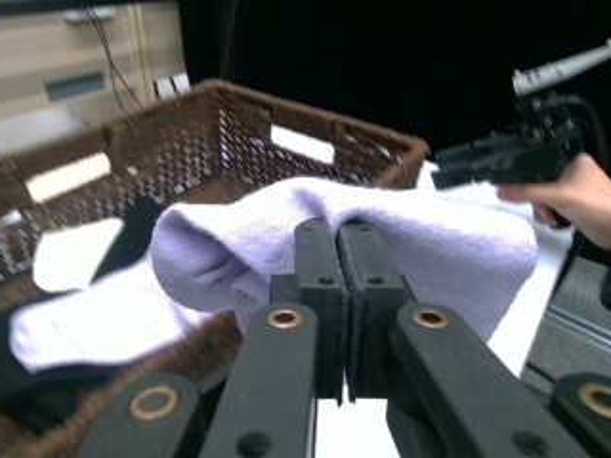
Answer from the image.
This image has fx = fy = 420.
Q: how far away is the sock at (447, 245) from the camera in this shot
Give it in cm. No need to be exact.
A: 11
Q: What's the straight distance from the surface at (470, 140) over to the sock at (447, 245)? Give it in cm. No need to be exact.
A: 124
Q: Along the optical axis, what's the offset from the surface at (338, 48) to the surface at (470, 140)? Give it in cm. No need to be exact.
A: -20
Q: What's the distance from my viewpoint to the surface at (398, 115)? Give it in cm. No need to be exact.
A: 138
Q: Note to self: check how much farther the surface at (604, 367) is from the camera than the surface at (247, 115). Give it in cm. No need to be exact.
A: 86
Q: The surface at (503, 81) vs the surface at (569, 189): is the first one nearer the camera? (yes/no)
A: no
